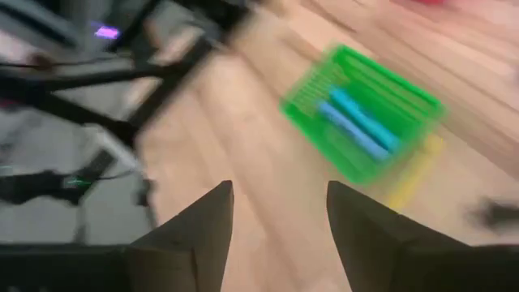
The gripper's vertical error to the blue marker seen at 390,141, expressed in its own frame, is 40 millimetres down.
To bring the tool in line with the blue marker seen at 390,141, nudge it right.
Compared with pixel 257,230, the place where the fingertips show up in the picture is higher.
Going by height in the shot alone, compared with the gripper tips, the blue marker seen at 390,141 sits higher.
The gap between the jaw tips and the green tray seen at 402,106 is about 258 millimetres.
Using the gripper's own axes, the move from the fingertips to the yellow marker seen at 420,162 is 170 millimetres right, 60 millimetres down and 168 millimetres forward.
